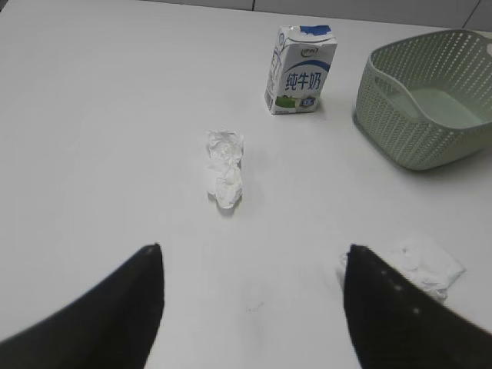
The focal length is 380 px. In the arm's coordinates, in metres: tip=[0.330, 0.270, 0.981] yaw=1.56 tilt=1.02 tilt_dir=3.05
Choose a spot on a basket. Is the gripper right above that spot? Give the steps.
Basket: pixel (434, 122)
Going straight down, the gripper lands: below the image
Error right in the image: about 0.209 m
Error up in the image: about 0.228 m
Image right, in the arm's axes = (cos(yaw), sin(yaw)) = (cos(1.56), sin(1.56)) = (0.011, 1.000)
Image up, in the arm's axes = (-sin(yaw), cos(yaw)) = (-1.000, 0.011)
Move = error right * image right + error up * image up = 0.209 * (0.011, 1.000) + 0.228 * (-1.000, 0.011) = (-0.226, 0.212) m
Goal = tip + move = (0.330, 0.270) + (-0.226, 0.212) = (0.104, 0.482) m
Length of the move = sqrt((-0.226)^2 + 0.212^2) = 0.310 m
Lined up (within 0.02 m)? 0.310 >= 0.02, so no
